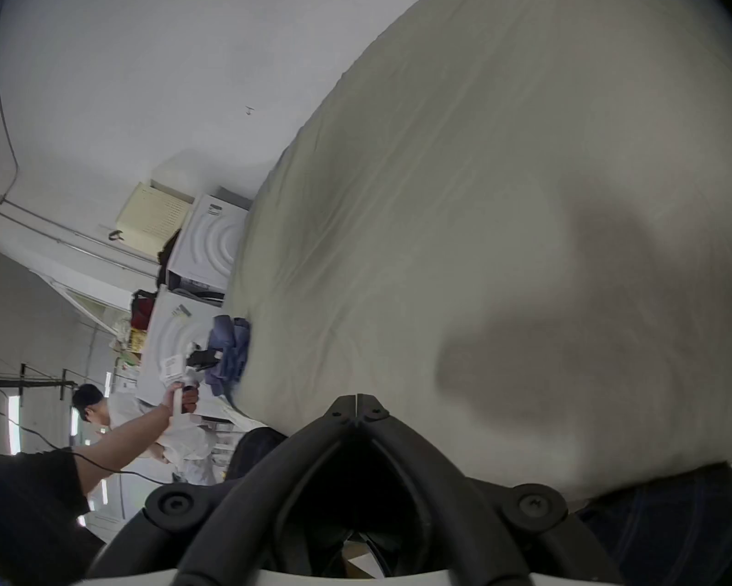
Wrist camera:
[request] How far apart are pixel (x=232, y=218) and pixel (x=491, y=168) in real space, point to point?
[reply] Straight line: 156.2 cm.
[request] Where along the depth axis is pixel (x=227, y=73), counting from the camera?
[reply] It's 76.4 cm away.
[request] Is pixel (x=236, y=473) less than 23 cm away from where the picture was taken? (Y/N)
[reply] N
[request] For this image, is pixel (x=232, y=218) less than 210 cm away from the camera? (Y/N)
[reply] Y
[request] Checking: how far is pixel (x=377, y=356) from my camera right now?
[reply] The camera is 21.1 cm from pixel (x=377, y=356).
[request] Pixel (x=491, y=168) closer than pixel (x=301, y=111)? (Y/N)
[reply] Y
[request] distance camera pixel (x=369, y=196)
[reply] It's roughly 29.0 cm from the lens.
